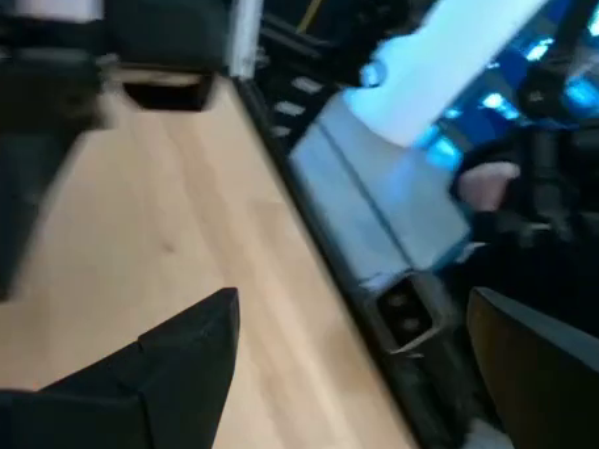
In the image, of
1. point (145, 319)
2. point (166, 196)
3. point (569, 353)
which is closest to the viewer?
point (569, 353)

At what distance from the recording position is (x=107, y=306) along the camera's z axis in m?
0.210

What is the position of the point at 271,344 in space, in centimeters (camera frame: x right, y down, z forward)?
(-1.7, 7.2, 25.5)

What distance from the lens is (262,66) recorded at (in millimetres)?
604

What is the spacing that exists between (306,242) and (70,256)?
18.2 cm

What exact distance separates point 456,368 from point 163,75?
0.272m

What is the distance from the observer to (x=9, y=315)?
0.594ft

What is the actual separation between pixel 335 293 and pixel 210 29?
0.220 m

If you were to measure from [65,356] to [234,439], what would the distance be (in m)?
0.085

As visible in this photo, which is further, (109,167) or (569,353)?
(109,167)

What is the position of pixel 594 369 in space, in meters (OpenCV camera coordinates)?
(0.045, 0.022, 0.063)

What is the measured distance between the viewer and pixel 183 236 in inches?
10.74

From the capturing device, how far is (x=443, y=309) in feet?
0.982

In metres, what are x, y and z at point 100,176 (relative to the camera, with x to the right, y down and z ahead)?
(-0.124, -0.030, 0.266)

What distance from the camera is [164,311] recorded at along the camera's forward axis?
8.94 inches

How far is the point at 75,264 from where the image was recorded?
0.707 feet

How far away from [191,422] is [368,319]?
0.263 meters

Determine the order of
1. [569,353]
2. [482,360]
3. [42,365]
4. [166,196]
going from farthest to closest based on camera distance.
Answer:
[166,196] → [42,365] → [482,360] → [569,353]

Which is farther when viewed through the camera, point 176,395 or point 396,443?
point 396,443

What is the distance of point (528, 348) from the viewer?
0.079 meters

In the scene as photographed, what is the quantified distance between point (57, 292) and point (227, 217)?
5.29 inches

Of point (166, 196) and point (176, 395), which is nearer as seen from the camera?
point (176, 395)

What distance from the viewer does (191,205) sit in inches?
11.78
